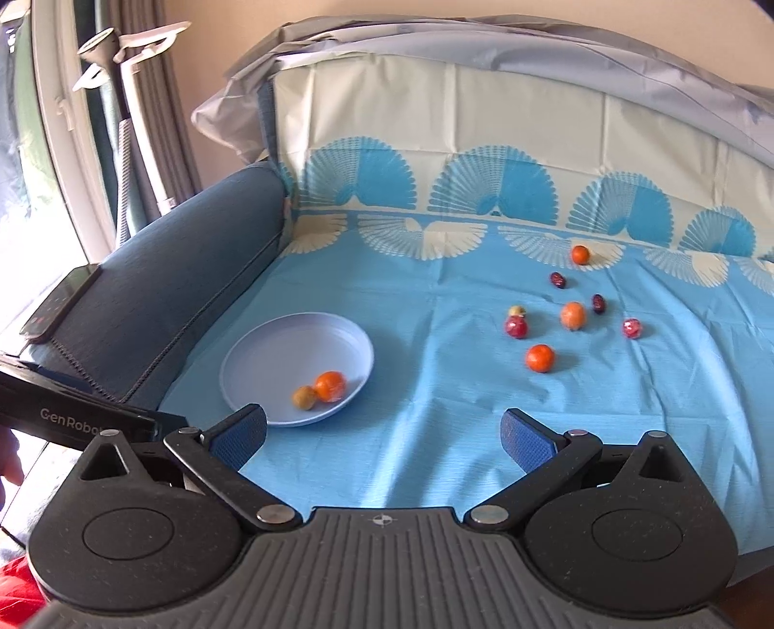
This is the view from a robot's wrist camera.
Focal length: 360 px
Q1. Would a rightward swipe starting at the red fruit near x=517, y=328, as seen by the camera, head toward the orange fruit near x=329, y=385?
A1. no

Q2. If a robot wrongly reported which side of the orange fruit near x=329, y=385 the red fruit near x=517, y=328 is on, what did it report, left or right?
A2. left

